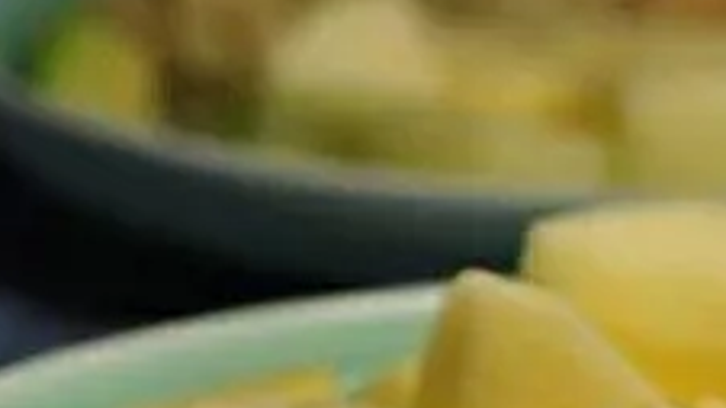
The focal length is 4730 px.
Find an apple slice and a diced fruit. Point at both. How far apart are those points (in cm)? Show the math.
Apple slice: at (518, 374), depth ≈ 60.9 cm
Diced fruit: at (714, 303), depth ≈ 63.2 cm
Gap in the image plane ≈ 2.7 cm
Depth gap = 63.2 - 60.9 = 2.3 cm
Total distance = sqrt(gap in the image plane^2 + depth gap^2) = sqrt(2.7^2 + 2.3^2) = 3.5 cm
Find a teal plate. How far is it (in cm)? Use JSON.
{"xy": [496, 223], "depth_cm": 74.0}
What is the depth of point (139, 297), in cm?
80.7
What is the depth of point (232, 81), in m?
0.843
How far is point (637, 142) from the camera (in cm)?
78.2
